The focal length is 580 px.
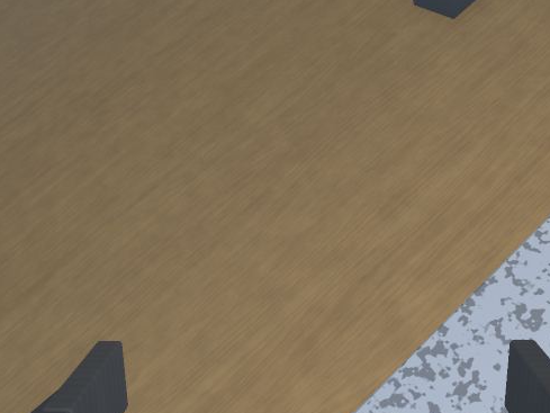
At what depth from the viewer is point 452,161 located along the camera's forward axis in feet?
4.41

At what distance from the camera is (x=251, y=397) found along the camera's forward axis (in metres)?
1.16

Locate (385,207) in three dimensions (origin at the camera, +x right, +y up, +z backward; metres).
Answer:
(0.257, -0.003, -1.333)

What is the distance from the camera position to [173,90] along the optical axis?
192.5 cm

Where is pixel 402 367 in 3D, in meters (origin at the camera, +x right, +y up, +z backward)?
(0.098, -0.123, -0.435)

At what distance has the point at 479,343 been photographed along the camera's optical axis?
1.393 feet

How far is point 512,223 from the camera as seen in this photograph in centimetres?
119.1

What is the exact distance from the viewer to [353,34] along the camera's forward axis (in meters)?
1.77

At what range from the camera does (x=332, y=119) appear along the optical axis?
1576mm

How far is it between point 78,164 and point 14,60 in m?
0.89

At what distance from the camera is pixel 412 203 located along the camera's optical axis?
131.4 centimetres

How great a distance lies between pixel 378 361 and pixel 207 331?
402mm

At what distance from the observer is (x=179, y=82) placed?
194.1 centimetres

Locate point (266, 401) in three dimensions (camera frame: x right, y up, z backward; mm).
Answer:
(-18, -391, -1146)
